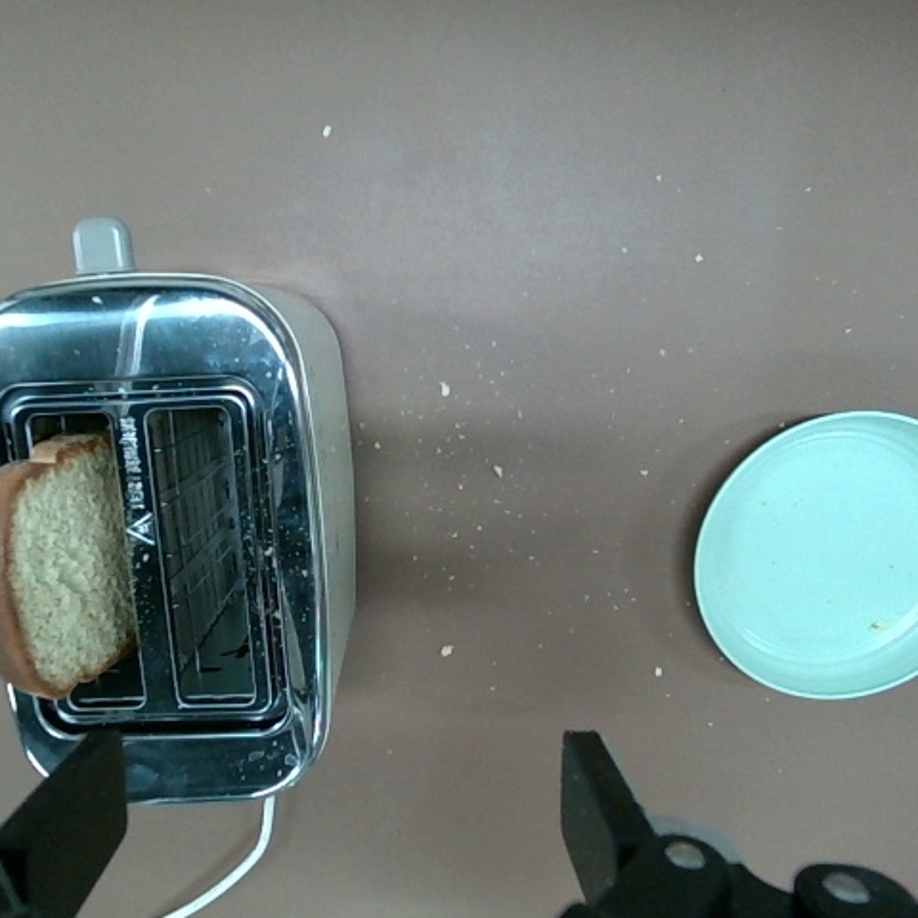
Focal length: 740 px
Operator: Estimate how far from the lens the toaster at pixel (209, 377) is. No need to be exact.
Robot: 31 centimetres
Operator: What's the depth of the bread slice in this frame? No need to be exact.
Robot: 30 centimetres
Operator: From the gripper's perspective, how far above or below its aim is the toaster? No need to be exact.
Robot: 9 centimetres up
